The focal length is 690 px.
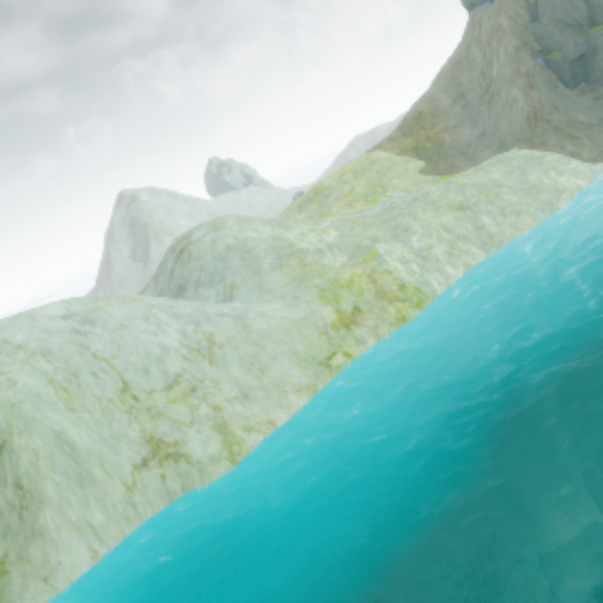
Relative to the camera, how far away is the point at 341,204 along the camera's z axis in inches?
1992

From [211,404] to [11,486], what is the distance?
756 centimetres

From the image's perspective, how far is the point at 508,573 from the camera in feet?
73.2

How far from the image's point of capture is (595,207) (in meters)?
39.1

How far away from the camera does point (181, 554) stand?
2671cm

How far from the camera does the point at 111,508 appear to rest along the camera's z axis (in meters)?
26.4

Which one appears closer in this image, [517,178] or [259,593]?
[259,593]

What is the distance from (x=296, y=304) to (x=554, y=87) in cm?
2849

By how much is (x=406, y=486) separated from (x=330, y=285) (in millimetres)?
12674

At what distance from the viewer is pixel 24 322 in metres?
29.9

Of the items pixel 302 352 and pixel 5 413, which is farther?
pixel 302 352

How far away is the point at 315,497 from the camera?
25.9 meters

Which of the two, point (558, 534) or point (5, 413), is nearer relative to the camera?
point (558, 534)

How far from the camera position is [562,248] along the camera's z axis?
36773 millimetres

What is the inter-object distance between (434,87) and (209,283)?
1203 inches

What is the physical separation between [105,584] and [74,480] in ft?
12.1

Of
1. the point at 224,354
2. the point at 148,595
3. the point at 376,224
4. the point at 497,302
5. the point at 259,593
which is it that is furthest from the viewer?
the point at 376,224

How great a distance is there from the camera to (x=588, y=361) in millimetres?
30824

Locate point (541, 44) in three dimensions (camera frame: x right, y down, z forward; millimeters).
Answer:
(18101, -19336, 49219)

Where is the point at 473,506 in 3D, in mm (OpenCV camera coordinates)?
(6412, 7392, 25071)

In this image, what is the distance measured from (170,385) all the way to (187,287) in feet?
36.3

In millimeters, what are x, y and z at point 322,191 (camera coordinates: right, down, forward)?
(1932, -8759, 54390)

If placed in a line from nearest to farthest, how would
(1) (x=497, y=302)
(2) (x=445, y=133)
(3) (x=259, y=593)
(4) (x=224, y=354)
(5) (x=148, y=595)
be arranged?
(3) (x=259, y=593), (5) (x=148, y=595), (4) (x=224, y=354), (1) (x=497, y=302), (2) (x=445, y=133)
